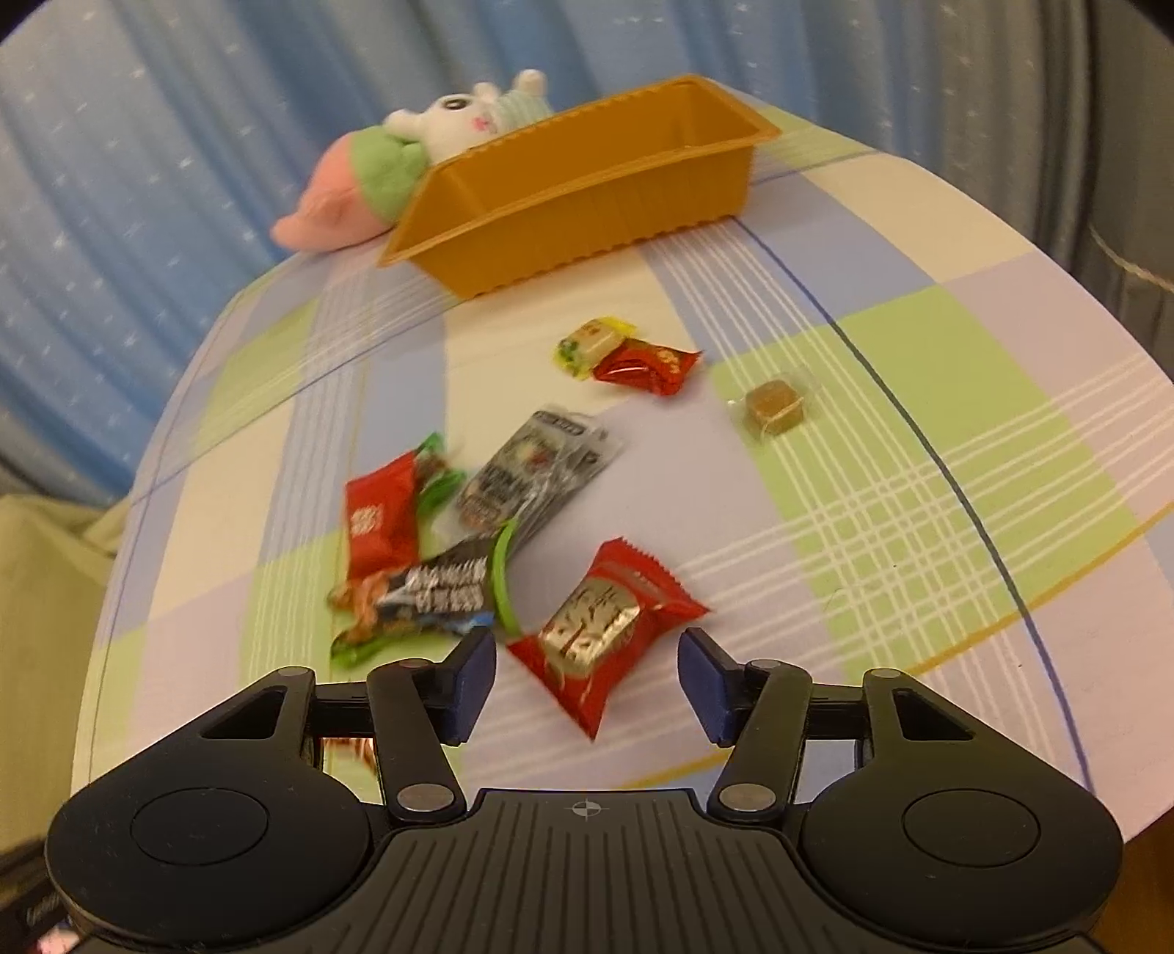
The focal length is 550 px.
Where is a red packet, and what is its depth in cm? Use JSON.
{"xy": [604, 632], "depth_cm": 17.8}
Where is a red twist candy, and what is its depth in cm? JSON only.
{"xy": [647, 364], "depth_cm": 25.9}
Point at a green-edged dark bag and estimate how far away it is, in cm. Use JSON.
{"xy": [433, 593], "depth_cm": 21.4}
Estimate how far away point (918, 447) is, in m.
0.202
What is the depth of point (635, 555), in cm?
20.9
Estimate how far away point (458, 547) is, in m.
0.218
